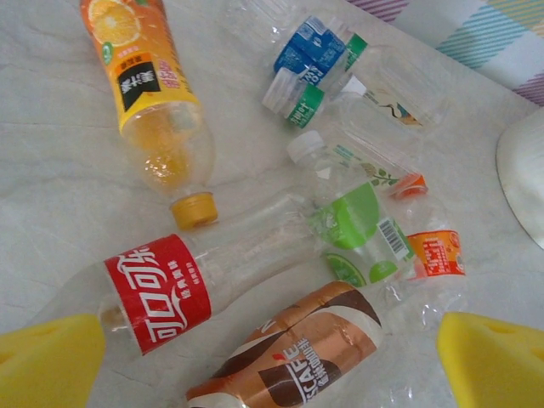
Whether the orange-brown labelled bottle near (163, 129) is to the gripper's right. no
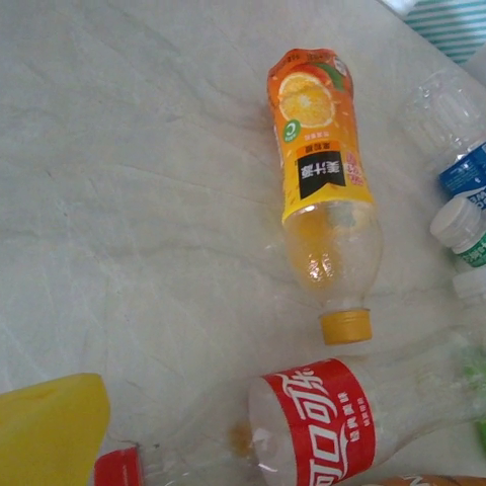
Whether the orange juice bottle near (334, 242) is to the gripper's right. yes
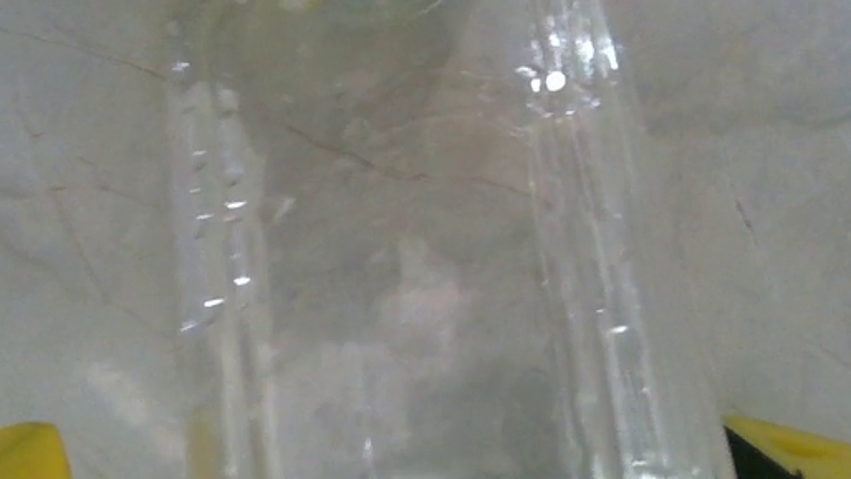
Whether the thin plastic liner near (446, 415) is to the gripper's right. yes
